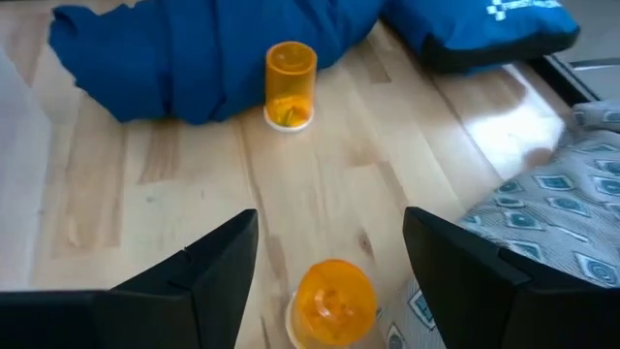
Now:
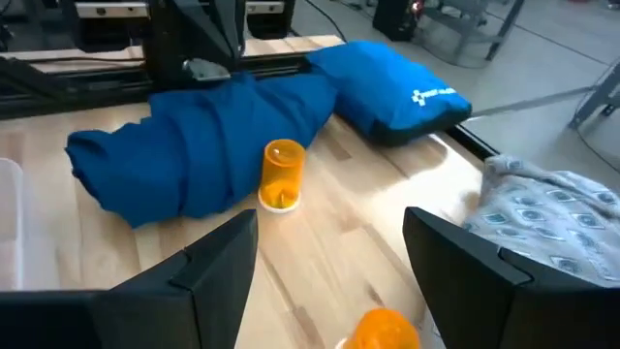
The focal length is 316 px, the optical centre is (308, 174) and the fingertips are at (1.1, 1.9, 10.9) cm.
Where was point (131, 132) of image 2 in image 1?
[119, 15]
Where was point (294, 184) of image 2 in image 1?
[306, 101]
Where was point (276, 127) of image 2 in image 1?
[292, 27]
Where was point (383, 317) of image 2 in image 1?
[338, 273]
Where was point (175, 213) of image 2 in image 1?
[163, 113]
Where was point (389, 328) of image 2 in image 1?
[344, 287]
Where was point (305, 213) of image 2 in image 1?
[313, 137]
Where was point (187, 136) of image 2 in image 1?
[173, 23]
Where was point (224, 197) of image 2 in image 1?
[217, 103]
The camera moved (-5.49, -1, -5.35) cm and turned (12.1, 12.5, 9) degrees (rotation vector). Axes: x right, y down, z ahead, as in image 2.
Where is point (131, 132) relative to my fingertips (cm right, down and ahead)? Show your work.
Same point in image 1: (119, 15)
Lens distortion: small
With the camera's turn undone = (119, 15) rotated by (-12.1, -12.5, -9) degrees = (9, 110)
Parallax in x = 9 - 131 = -122 px
Pixels from centre = 9 - 308 = -299 px
Depth = (focal length * move right - pixels from centre * move ahead) / parallax = (316 * (-5.49) - (-299) * (-5.35)) / (-122) = (-1734.84 - 1599.65) / (-122) = -3334.49 / (-122) = 27.3 cm
Right of the camera ≈ -15.5 cm
Down from the camera ≈ -3.7 cm
From the fingertips = (right, down, depth) - fingertips = (-15.5, -3.7, 27.3) - (1.1, 1.9, 10.9) = (-16.6, -5.6, 16.4) cm
Between the fingers? no
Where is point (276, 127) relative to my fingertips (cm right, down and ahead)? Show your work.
Same point in image 1: (292, 27)
Lens distortion: small
With the camera's turn undone = (292, 27) rotated by (-12.1, -12.5, -9) degrees = (207, 107)
Parallax in x = 207 - 276 = -69 px
Pixels from centre = 207 - 308 = -101 px
Depth = (focal length * move right - pixels from centre * move ahead) / parallax = (316 * (-5.49) - (-101) * (-5.35)) / (-69) = (-1734.84 - 540.35) / (-69) = -2275.19 / (-69) = 33.0 cm
Right of the camera = (x - centre x) * depth / focal length = (276 - 308) * 33.0 / 316 = -3.3 cm
Down from the camera = (y - centre y) * depth / focal length = (127 - 174) * 33.0 / 316 = -4.9 cm
From the fingertips = (right, down, depth) - fingertips = (-3.3, -4.9, 33.0) - (1.1, 1.9, 10.9) = (-4.4, -6.8, 22.1) cm
Between the fingers? no
